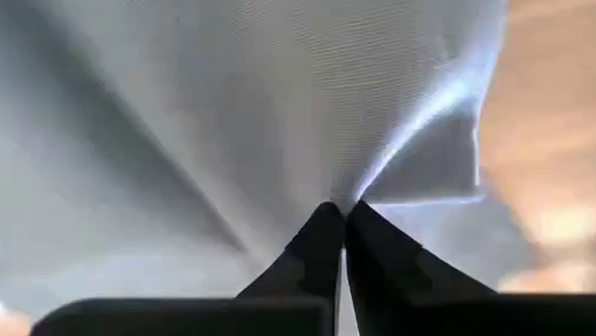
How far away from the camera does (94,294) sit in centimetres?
16.5

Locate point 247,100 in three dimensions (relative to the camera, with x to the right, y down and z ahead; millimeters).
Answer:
(-15, -20, 113)

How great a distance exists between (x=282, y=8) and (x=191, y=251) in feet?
0.329

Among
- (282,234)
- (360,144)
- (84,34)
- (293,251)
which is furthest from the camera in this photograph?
(282,234)

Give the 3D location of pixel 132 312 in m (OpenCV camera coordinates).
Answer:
(-0.015, 0.013, 0.035)

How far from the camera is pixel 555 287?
18.0 centimetres

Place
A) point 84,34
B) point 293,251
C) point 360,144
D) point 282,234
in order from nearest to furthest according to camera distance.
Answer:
point 293,251
point 84,34
point 360,144
point 282,234

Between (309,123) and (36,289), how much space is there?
5.50 inches

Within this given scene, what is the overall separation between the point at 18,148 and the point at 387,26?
11.8 centimetres

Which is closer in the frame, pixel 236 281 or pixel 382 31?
pixel 382 31

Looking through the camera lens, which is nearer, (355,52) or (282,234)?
(355,52)

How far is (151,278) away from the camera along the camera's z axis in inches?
6.27

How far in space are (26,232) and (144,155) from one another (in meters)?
0.061

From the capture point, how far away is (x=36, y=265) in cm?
15.5

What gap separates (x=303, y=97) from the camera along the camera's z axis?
11.2 cm

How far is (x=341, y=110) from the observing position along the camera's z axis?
0.373ft

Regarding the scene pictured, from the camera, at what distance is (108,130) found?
118mm

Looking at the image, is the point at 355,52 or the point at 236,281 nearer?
the point at 355,52

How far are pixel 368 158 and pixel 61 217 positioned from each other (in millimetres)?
111

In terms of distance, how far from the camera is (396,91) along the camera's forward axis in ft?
0.359

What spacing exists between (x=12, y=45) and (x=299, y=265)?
0.316 feet

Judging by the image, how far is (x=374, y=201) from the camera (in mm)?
137

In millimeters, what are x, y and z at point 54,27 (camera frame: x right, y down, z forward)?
(-63, -36, 98)
